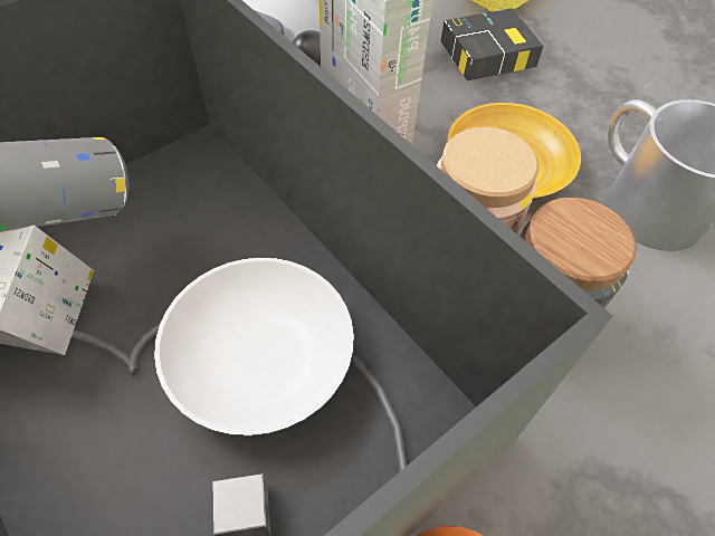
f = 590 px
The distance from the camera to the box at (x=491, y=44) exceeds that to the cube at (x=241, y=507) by 26.5 cm.
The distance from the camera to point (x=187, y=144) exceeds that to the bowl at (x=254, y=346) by 12.2 cm.
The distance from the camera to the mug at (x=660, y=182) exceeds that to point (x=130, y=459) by 6.6 cm.
